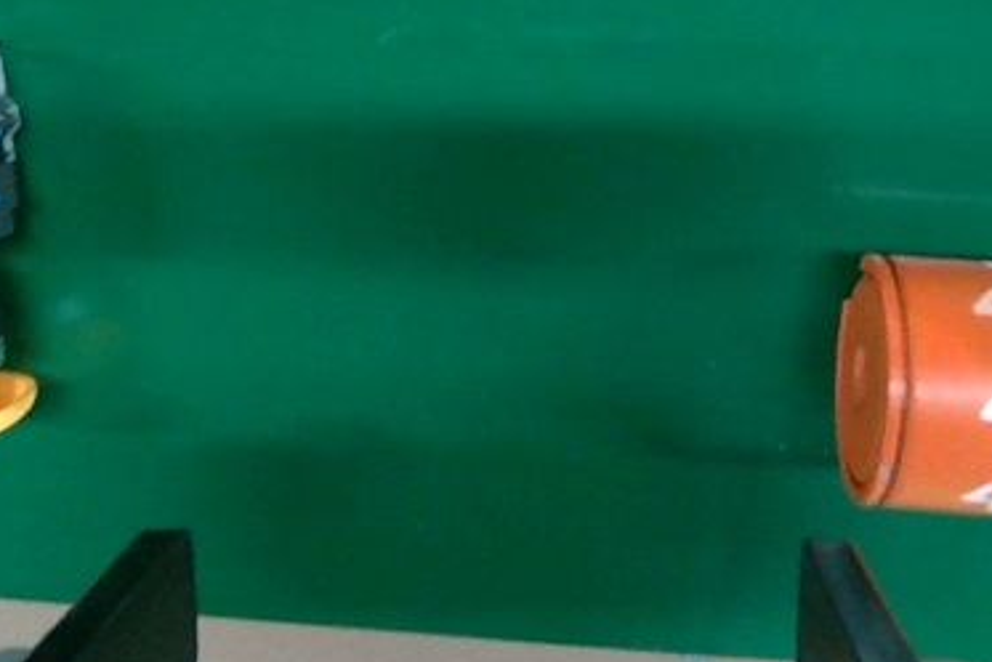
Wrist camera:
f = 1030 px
What is the projected distance from the fingertips to the green tray seen at column 426, row 272 along the approach direction?
A. 173 millimetres
B. 45 millimetres
C. 88 millimetres

B

What left-right shift would put the TCP in line with the green tray seen at column 426, row 272 (millimetres)?

18 millimetres left

camera image wise should i go up or down to be aiming at the green tray seen at column 426, row 272
A. down
B. up

B

